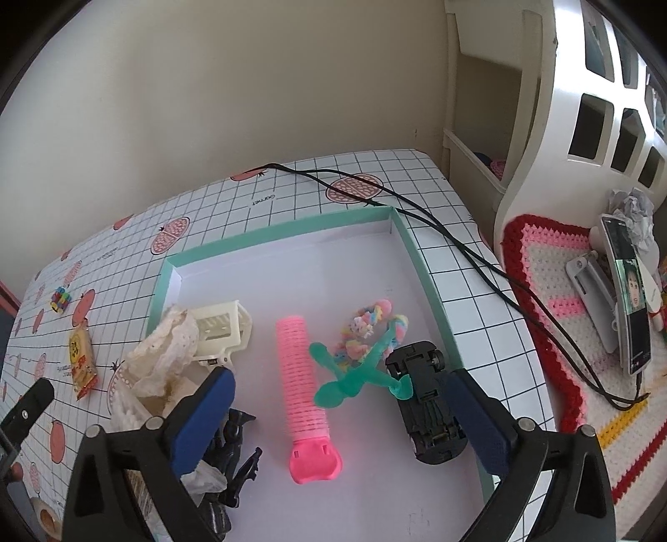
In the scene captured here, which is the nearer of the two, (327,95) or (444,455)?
(444,455)

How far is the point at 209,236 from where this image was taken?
0.277m

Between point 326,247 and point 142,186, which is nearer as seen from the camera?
point 326,247

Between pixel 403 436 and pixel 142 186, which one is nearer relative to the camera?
pixel 403 436

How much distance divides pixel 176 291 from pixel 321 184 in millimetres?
206

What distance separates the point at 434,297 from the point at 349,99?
37.4 centimetres

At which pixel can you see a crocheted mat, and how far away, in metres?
(555, 267), 0.200 metres

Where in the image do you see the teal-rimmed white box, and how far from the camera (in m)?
[275,235], 0.227 m

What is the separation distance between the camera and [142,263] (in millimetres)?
274

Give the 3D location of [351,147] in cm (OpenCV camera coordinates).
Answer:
(2.3, -26.9, 41.6)

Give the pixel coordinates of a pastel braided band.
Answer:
[371,325]

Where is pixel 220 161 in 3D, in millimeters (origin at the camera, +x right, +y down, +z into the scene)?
(-225, -252, 406)

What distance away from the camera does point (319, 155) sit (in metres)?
0.424

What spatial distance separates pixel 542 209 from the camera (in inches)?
7.27

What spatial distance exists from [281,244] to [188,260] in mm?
100

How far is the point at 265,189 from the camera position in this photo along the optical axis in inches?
12.44

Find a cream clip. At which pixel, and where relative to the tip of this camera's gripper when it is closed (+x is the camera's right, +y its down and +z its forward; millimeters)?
(221, 329), offset (-85, -11, 40)

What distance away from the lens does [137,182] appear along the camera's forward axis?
386mm

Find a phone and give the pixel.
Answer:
(632, 292)

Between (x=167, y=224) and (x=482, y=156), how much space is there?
1.807ft

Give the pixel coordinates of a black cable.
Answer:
(459, 246)

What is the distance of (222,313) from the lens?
17.1 cm

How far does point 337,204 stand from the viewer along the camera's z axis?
27.6 centimetres
